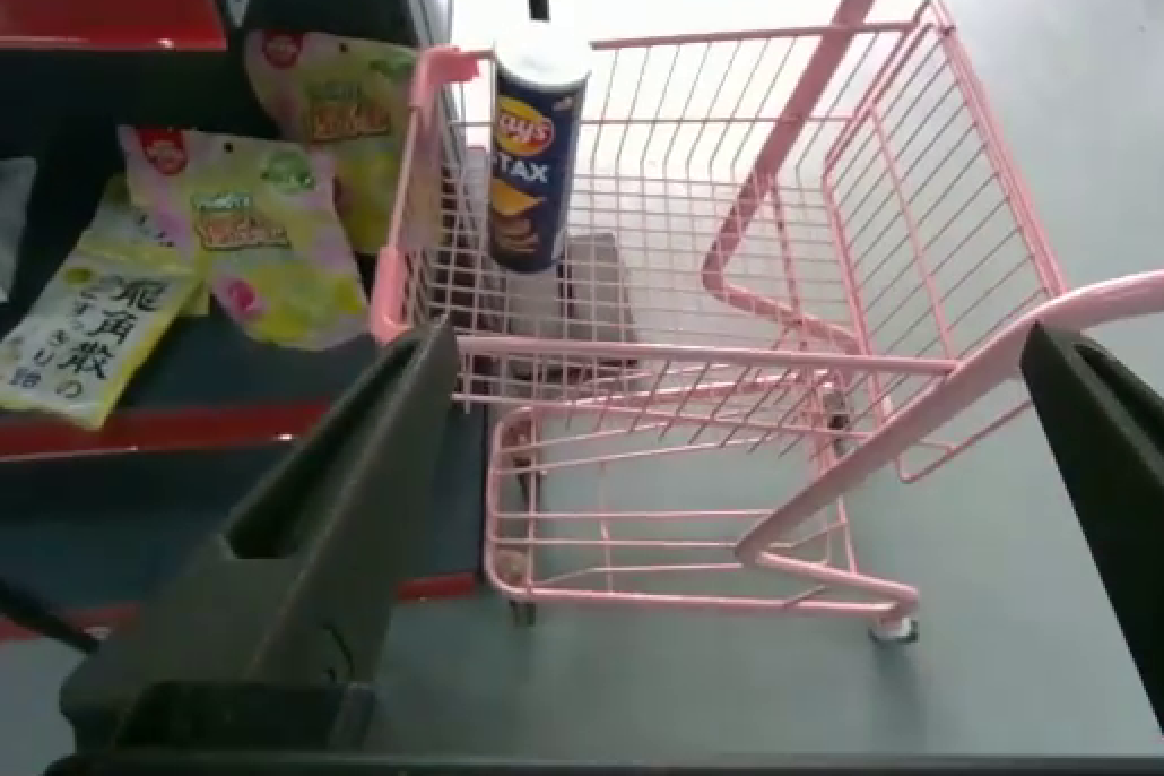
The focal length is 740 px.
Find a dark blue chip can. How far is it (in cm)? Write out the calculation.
Pixel: (534, 148)
Edge pixels: (493, 141), (574, 153)
Span in the image = sqrt((574 - 493)**2 + (153 - 141)**2) = 82 px
Actual span ~ 6.0 cm
Depth = focal length * actual span / span in the image = 740 * 6.0 / 82 = 54.1 cm
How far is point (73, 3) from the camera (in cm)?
34.1
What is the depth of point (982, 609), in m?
1.202
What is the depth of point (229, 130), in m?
0.771
